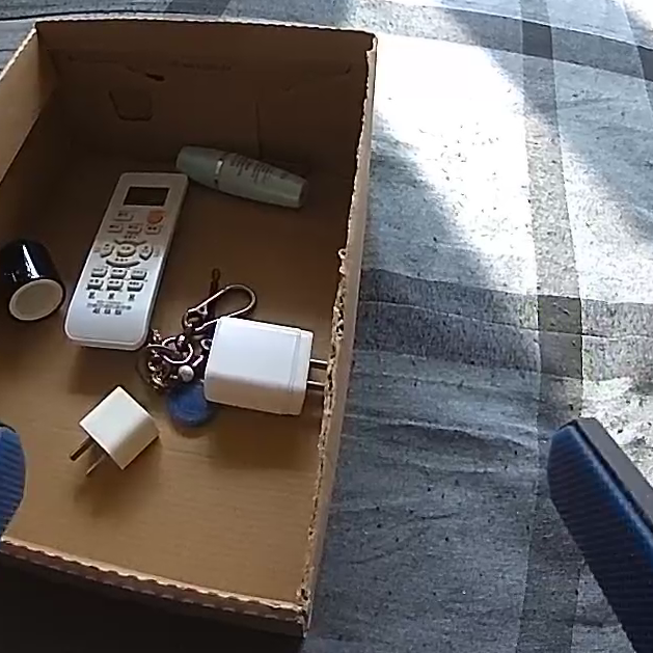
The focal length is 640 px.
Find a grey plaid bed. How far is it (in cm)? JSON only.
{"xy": [563, 143], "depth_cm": 43.8}
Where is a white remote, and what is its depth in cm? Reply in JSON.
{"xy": [127, 260], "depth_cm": 36.0}
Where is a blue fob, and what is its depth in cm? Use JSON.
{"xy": [190, 407], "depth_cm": 32.0}
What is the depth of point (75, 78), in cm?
39.2
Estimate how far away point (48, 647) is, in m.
0.245
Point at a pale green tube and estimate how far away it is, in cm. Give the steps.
Pixel: (243, 177)
Endpoints: (176, 156), (302, 196)
Span in the image = √((302 - 176)² + (196 - 156)²) = 132 px
Physical span ≈ 8.7 cm
Distance = focal length × physical span / span in the image = 640 × 8.7 / 132 = 42.2 cm
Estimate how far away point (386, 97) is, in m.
0.471
